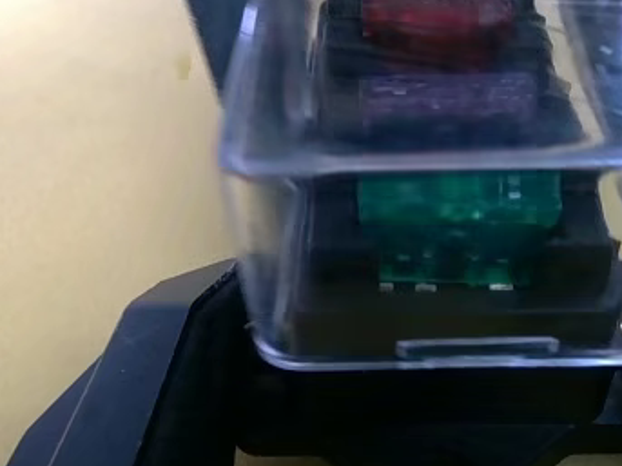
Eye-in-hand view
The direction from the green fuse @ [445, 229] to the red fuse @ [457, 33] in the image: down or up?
Up

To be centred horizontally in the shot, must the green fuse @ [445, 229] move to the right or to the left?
Left

